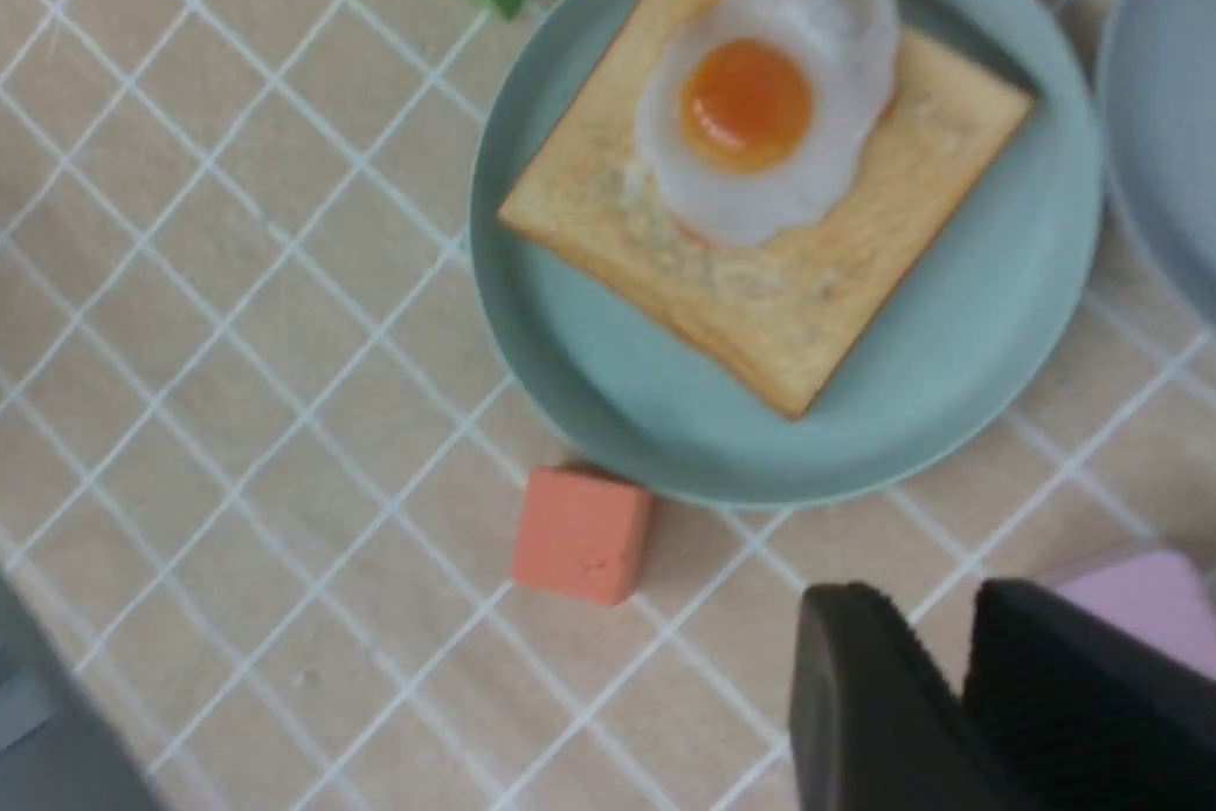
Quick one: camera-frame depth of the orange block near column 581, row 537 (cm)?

About 32.2 centimetres.

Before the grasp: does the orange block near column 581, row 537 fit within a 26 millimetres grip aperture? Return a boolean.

False

